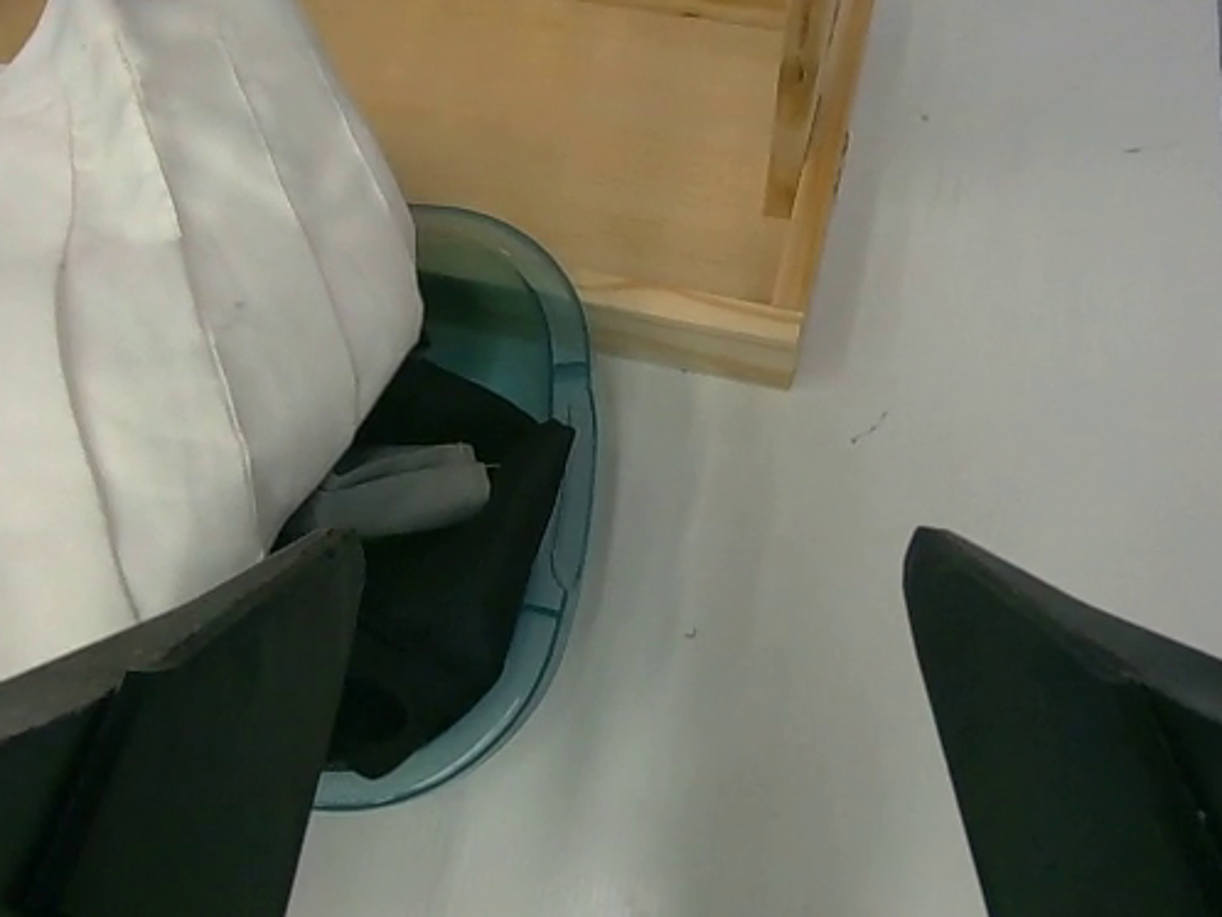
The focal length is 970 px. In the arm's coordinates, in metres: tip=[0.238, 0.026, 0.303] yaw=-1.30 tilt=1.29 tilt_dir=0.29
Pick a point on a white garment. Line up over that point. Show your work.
White garment: at (131, 298)
Going straight down, the gripper lands at: (679, 743)
Gap right in the picture ≈ -0.171 m
Gap up in the picture ≈ 0.121 m
Picture right, in the arm's axes = (cos(yaw), sin(yaw)) = (cos(-1.30), sin(-1.30)) = (0.267, -0.964)
Picture up, in the arm's axes = (-sin(yaw), cos(yaw)) = (0.964, 0.267)
Move = gap right × picture right + gap up × picture up = -0.171 × (0.267, -0.964) + 0.121 × (0.964, 0.267) = (0.071, 0.197) m
New position = tip + move = (0.238, 0.026) + (0.071, 0.197) = (0.309, 0.223) m
Length of the move = √(0.071² + 0.197²) = 0.209 m
Already lined up (within 0.02 m)? 0.209 ≥ 0.02, so no
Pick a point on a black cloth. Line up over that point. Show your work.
Black cloth: at (443, 593)
Going straight down, the gripper lands at: (679, 743)
Gap right in the picture ≈ -0.080 m
Gap up in the picture ≈ 0.042 m
Picture right, in the arm's axes = (cos(yaw), sin(yaw)) = (cos(-1.30), sin(-1.30)) = (0.267, -0.964)
Picture up, in the arm's axes = (-sin(yaw), cos(yaw)) = (0.964, 0.267)
Move = gap right × picture right + gap up × picture up = -0.080 × (0.267, -0.964) + 0.042 × (0.964, 0.267) = (0.019, 0.088) m
New position = tip + move = (0.238, 0.026) + (0.019, 0.088) = (0.257, 0.114) m
Length of the move = √(0.019² + 0.088²) = 0.090 m
Already lined up (within 0.02 m)? 0.090 ≥ 0.02, so no
